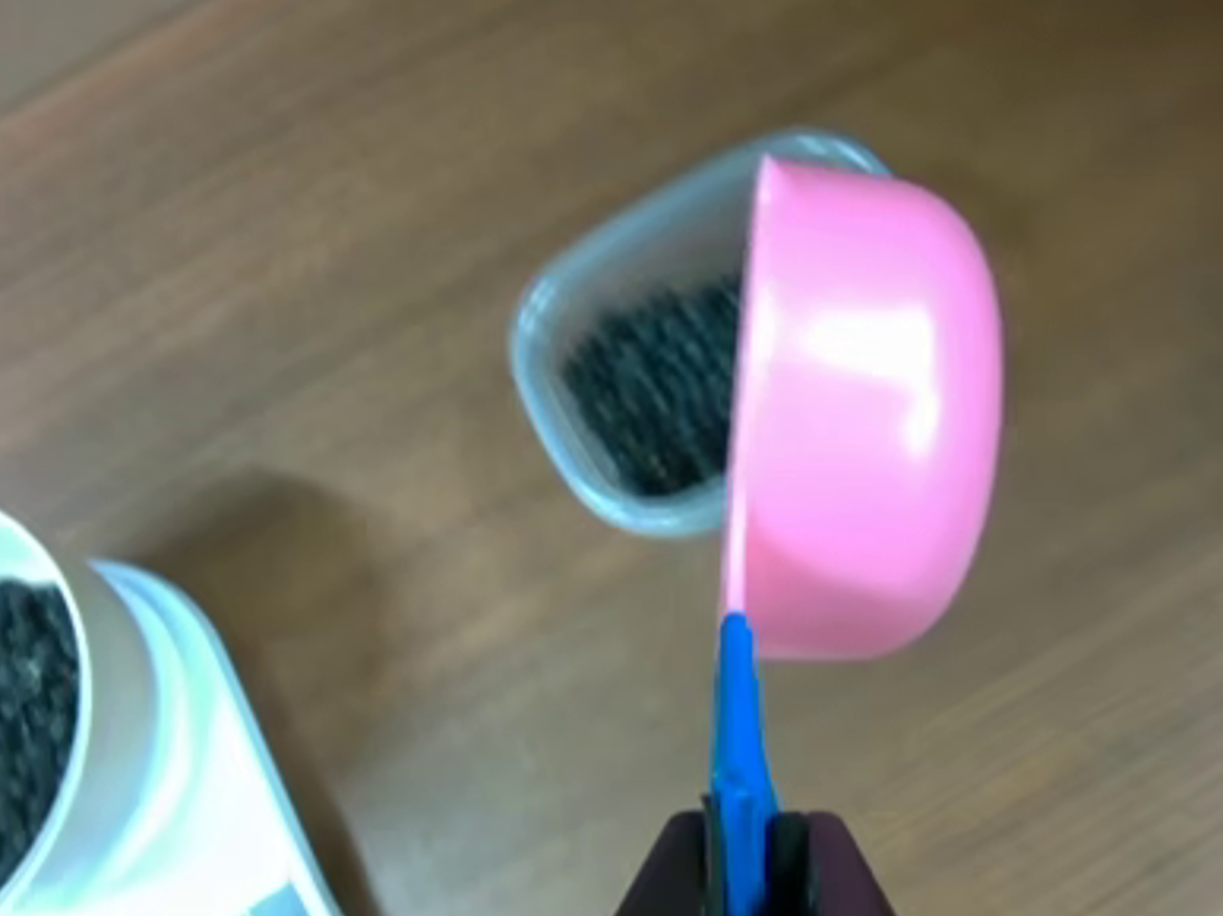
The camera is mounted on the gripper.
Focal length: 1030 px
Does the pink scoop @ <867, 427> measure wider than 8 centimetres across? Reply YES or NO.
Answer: NO
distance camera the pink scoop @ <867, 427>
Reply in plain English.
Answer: The pink scoop @ <867, 427> sits 12.7 centimetres from the camera.
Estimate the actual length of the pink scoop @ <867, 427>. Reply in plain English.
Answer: The actual length of the pink scoop @ <867, 427> is close to 6.4 centimetres.
